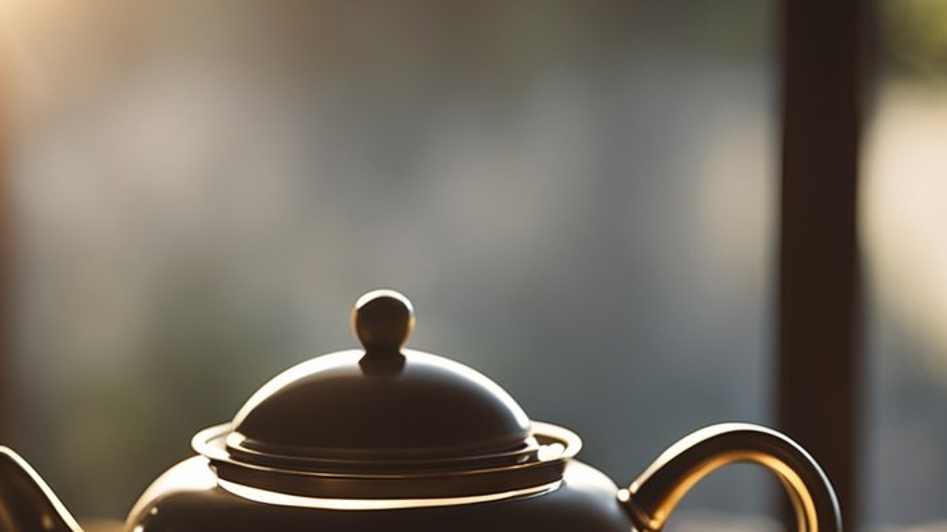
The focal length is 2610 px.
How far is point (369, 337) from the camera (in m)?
0.860
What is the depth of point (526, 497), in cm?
82.5
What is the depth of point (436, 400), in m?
0.838
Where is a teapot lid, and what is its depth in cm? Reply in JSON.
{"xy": [387, 423], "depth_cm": 83.1}
